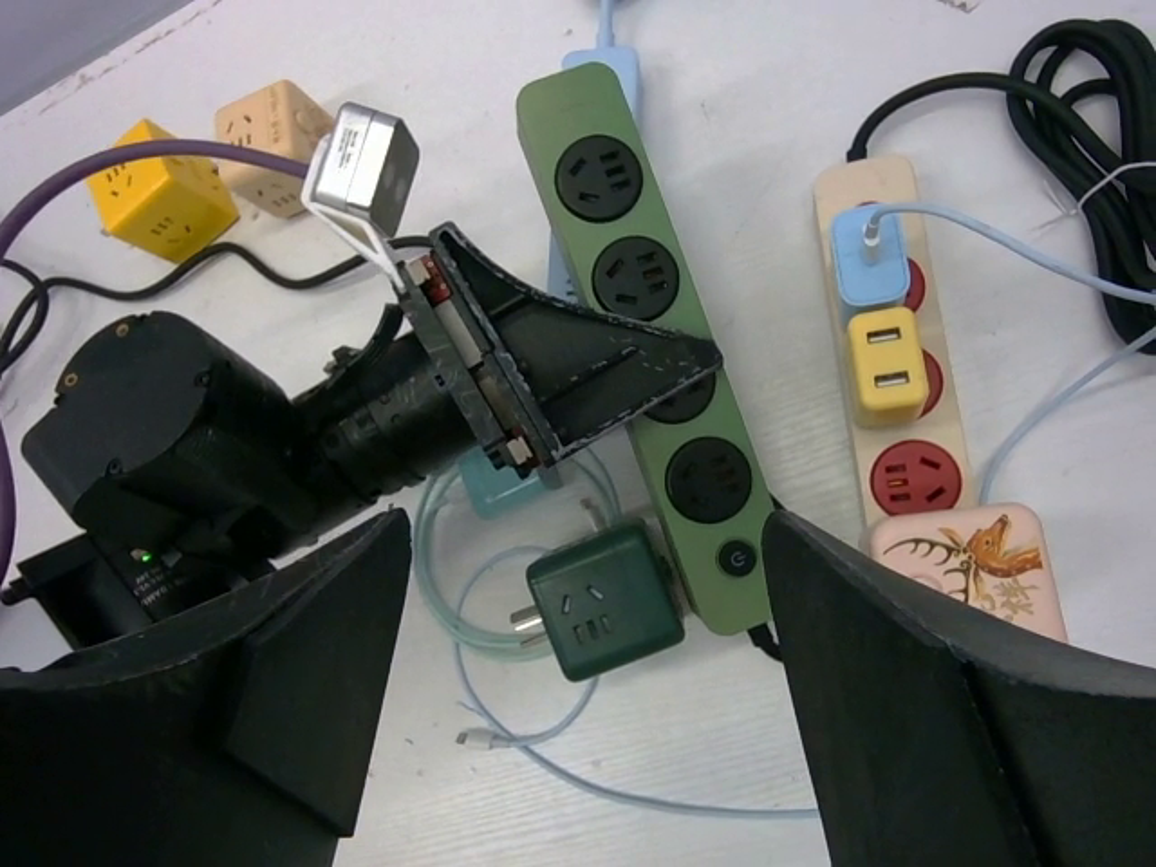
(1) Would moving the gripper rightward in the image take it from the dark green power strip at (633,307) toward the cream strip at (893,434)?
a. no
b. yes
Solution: b
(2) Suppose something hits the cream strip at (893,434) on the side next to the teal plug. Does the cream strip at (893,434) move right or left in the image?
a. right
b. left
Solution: a
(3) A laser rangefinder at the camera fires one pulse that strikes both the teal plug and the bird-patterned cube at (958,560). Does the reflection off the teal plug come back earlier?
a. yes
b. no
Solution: b
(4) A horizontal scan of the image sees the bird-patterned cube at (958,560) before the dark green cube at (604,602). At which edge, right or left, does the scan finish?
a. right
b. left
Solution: b
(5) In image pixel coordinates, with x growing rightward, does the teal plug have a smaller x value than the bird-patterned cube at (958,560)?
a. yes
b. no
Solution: a
